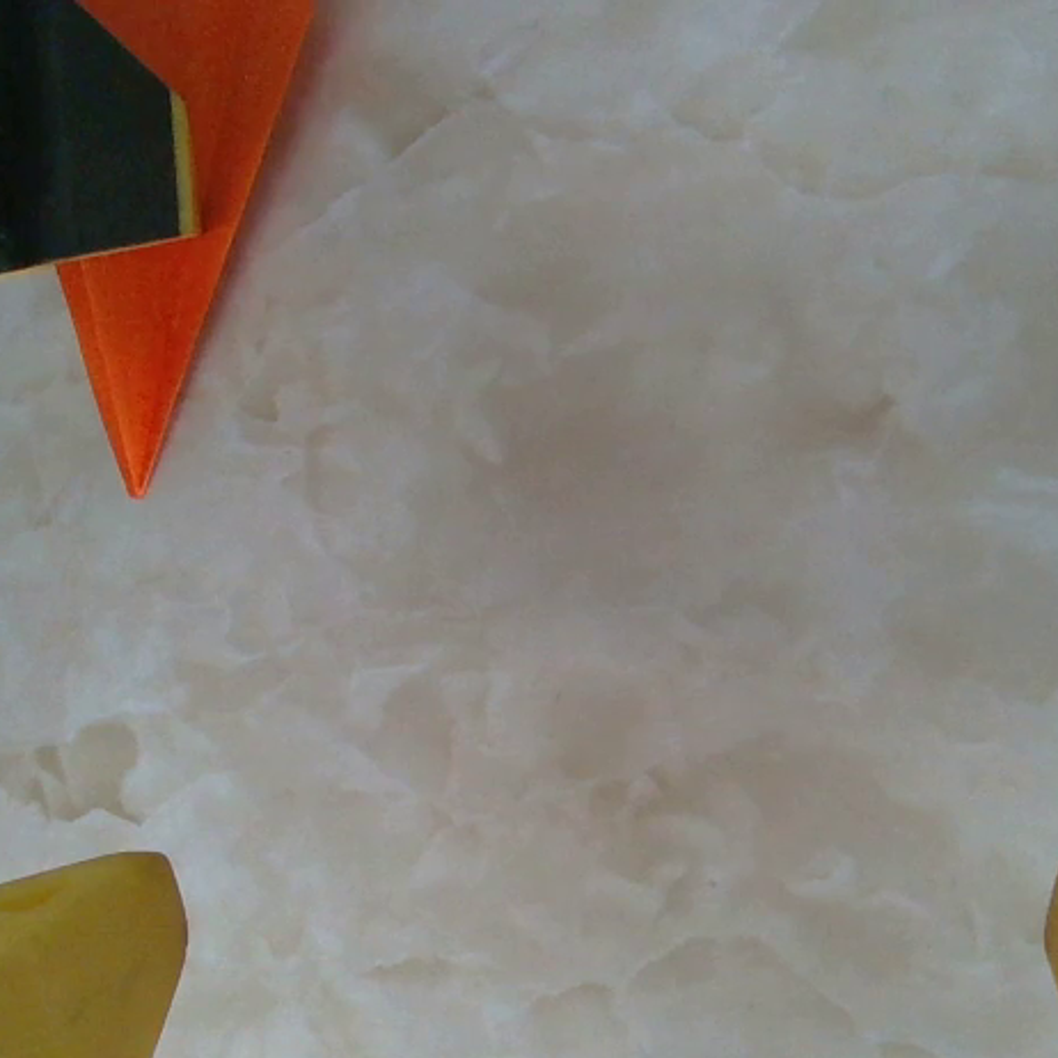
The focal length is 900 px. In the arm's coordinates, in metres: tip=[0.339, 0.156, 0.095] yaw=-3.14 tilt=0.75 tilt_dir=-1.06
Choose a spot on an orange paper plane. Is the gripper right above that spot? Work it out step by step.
Orange paper plane: pixel (223, 51)
Going straight down, the gripper lands at: (797, 822)
Offset right in the image ≈ -0.144 m
Offset up in the image ≈ 0.198 m
Image right, in the arm's axes = (cos(yaw), sin(yaw)) = (cos(-3.14), sin(-3.14)) = (-1.000, -0.002)
Image up, in the arm's axes = (-sin(yaw), cos(yaw)) = (0.002, -1.000)
Move = offset right × image right + offset up × image up = -0.144 × (-1.000, -0.002) + 0.198 × (0.002, -1.000) = (0.144, -0.198) m
New position = tip + move = (0.339, 0.156) + (0.144, -0.198) = (0.483, -0.042) m
Length of the move = √(0.144² + (-0.198)²) = 0.245 m
Lined up (within 0.02 m)? 0.245 ≥ 0.02, so no
